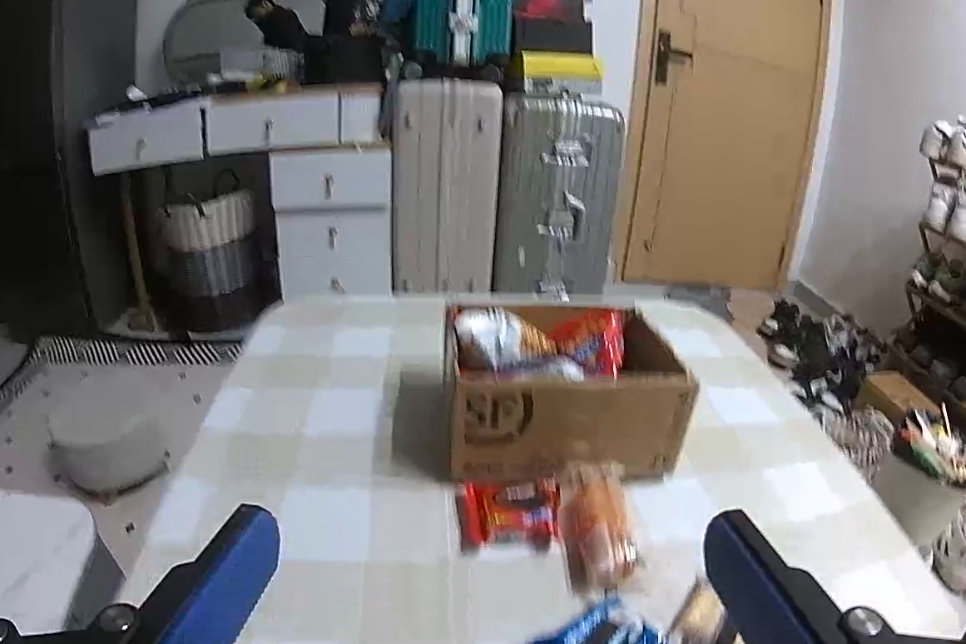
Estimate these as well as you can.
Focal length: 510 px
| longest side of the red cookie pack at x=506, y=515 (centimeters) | 9.0 |
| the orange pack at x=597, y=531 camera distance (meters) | 0.418 |
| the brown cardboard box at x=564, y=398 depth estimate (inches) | 18.5 |
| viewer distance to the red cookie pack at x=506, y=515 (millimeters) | 451 |
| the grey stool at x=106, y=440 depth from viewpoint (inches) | 37.3 |
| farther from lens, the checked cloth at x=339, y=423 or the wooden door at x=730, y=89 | wooden door |
